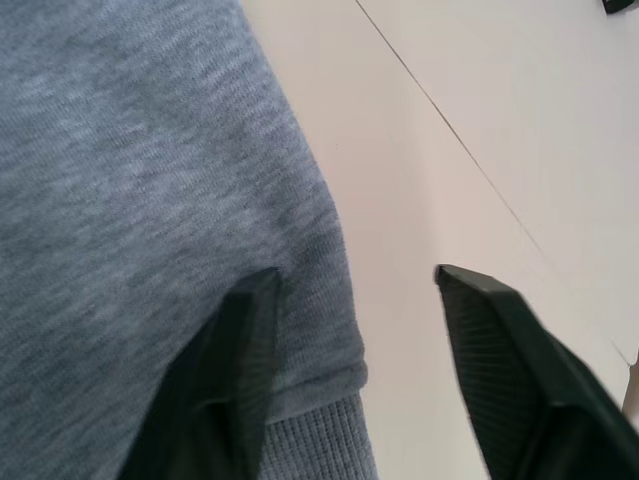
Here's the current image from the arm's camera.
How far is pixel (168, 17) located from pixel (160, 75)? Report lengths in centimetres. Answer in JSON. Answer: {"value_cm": 1.4}
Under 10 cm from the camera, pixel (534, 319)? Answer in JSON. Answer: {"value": true}
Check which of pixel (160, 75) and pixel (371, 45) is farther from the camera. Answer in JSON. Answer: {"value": "pixel (371, 45)"}
